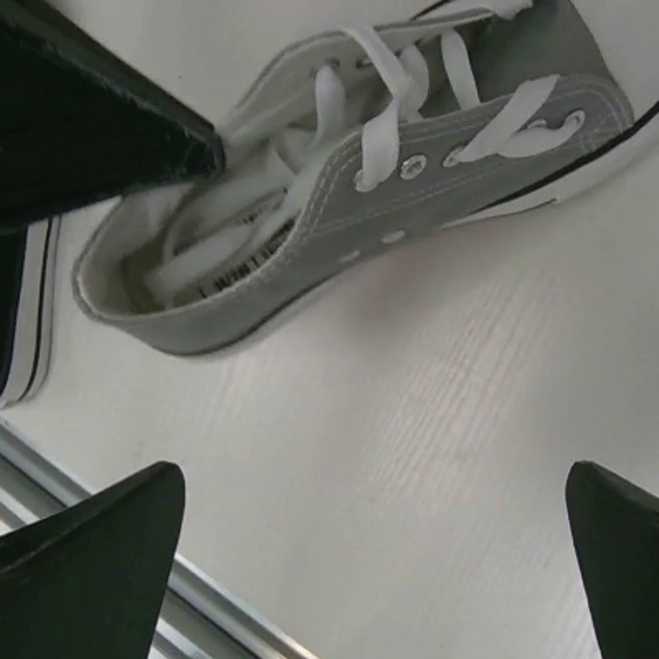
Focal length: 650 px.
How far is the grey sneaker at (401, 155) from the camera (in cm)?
21.4
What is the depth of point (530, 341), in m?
0.283
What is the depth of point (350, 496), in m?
0.321
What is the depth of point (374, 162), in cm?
19.2
